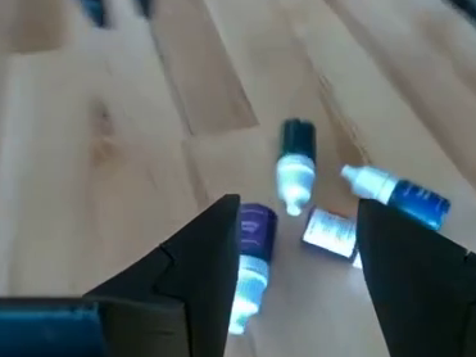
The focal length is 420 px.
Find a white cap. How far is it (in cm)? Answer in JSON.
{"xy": [374, 182], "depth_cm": 18.7}
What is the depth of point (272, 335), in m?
0.16
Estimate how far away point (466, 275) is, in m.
0.07
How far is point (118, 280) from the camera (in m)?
0.06
